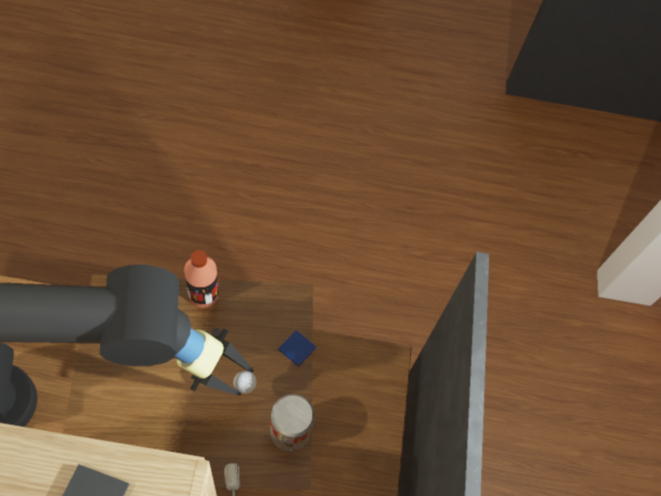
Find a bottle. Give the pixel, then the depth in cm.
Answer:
(201, 279), 132.2 cm

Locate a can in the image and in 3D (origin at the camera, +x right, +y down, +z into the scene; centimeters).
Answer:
[292, 422], at (-6.6, 29.8, 121.0)

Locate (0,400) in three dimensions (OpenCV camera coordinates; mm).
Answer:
(-538, 248, 1155)

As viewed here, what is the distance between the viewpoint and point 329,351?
1.399m

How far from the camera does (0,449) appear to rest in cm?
91.3

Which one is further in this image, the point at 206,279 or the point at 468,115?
the point at 468,115

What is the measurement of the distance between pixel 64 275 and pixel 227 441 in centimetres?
129.3

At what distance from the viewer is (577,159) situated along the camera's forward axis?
2.814m

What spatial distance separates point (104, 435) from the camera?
1277 millimetres

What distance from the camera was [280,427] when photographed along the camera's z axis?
1204mm

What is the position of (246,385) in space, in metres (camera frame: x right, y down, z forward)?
(-0.148, 0.242, 1.246)

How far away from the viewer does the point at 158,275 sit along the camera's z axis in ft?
3.322

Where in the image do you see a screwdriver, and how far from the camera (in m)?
(232, 484), 1.232 m

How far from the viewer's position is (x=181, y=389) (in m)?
1.332

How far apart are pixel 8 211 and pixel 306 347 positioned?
1.536m

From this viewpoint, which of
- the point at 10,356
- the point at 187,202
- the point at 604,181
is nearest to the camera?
the point at 10,356

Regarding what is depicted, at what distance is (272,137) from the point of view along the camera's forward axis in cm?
272.0

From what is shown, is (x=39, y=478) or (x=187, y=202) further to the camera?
(x=187, y=202)

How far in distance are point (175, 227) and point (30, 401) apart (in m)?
1.271

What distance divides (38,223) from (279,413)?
1573mm
